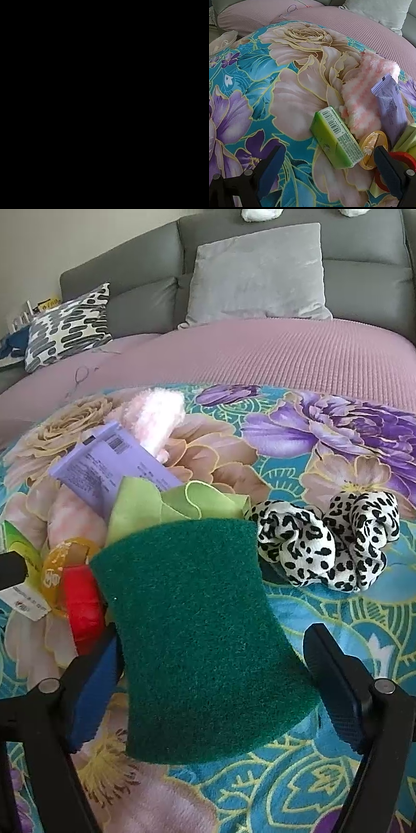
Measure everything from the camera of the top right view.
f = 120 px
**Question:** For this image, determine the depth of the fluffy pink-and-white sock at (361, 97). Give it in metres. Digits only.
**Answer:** 0.168

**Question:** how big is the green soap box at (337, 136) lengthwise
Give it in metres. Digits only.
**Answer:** 0.063

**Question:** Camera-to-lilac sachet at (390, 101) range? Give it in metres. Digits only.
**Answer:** 0.147

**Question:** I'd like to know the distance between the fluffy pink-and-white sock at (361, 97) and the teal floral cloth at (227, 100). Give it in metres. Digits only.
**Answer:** 0.200

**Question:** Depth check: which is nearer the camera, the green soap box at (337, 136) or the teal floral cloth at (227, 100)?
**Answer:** green soap box

